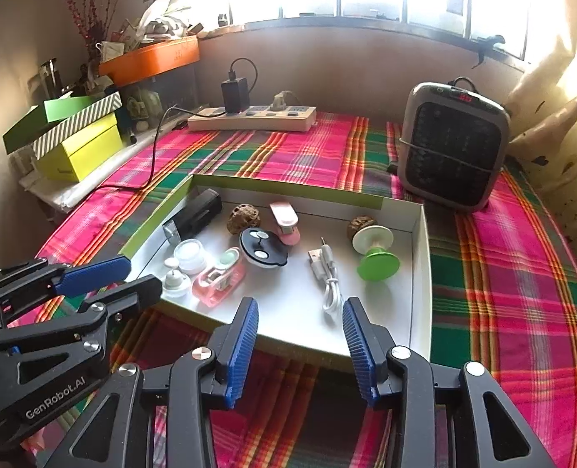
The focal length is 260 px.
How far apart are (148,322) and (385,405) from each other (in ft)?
0.613

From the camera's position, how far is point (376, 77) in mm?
445

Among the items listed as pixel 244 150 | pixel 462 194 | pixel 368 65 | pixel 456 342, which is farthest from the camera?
pixel 368 65

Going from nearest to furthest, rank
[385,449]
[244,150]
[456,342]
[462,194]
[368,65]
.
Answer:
[385,449] < [456,342] < [462,194] < [244,150] < [368,65]

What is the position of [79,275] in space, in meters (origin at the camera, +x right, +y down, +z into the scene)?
(-0.129, 0.024, 0.117)

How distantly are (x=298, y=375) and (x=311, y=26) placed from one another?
0.612 m

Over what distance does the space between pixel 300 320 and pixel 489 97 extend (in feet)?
1.839

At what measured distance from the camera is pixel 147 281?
5.08 inches

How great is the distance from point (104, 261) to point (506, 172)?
22.11 inches

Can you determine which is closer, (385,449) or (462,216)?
(385,449)

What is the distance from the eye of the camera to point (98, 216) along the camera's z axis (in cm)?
29.1

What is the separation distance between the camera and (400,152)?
0.840 ft

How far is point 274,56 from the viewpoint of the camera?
1.625 ft

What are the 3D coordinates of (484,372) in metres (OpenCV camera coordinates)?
(0.064, 0.045, 0.056)

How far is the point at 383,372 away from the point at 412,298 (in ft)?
0.417

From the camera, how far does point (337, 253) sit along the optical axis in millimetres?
217

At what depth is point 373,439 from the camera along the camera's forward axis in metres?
0.112

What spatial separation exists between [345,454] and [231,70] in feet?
1.830

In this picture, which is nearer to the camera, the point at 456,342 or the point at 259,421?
the point at 259,421

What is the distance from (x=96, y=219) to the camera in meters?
0.287

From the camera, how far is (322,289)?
0.193 m

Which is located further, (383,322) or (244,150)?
(244,150)

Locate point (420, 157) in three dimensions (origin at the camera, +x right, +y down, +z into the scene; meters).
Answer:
(0.138, -0.081, 0.235)
